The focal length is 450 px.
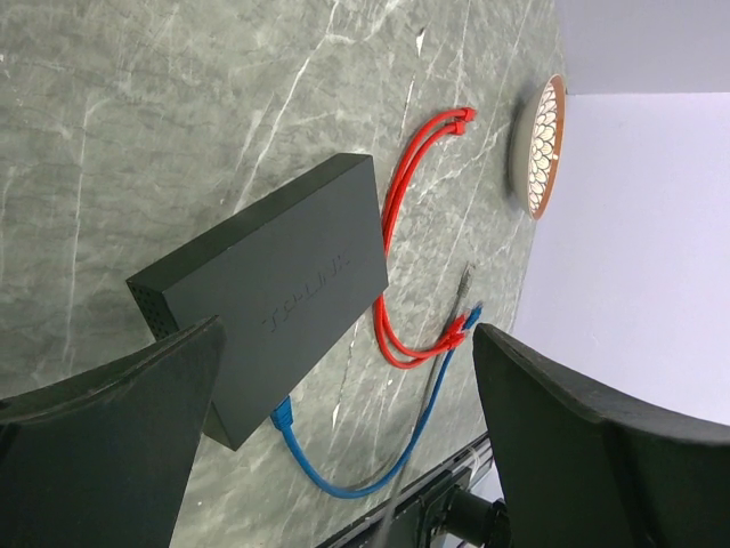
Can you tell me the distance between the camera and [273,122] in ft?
0.780

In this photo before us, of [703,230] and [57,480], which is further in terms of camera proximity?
[703,230]

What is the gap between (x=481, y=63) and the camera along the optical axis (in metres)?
0.473

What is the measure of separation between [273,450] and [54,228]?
194mm

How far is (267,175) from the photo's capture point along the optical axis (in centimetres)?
24.2

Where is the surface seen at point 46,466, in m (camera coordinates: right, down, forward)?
(-0.049, 0.029, 0.068)

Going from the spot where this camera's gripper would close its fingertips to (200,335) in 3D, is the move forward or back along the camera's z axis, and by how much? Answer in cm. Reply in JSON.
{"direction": "back", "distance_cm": 2.0}

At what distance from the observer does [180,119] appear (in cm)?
19.2

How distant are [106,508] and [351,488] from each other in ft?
1.150

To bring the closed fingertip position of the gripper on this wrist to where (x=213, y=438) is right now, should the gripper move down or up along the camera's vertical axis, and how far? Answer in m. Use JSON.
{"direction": "down", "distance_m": 0.065}

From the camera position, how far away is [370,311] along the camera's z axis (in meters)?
0.367

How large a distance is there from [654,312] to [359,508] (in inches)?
25.96

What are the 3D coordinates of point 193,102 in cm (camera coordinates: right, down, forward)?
(-7.5, -7.7, 19.5)

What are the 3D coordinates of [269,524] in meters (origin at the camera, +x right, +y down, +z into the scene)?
(-0.064, 0.170, 0.304)

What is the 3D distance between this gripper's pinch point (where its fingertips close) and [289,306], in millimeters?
94

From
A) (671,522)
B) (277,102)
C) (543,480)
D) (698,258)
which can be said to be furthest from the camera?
(698,258)

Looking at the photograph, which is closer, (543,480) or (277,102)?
(543,480)

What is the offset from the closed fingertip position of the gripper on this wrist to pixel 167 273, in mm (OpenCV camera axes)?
(-75, -19, 34)

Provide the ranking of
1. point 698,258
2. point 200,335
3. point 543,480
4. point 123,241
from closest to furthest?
point 543,480, point 200,335, point 123,241, point 698,258

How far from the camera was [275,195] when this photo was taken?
24.1cm

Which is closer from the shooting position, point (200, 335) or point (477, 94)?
point (200, 335)

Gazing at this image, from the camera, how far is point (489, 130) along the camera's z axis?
0.531 metres

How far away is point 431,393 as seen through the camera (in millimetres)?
530

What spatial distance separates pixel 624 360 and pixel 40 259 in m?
0.892

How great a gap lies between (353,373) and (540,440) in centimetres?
27.9

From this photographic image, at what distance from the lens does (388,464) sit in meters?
0.459

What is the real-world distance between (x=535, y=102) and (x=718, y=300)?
1.620 feet
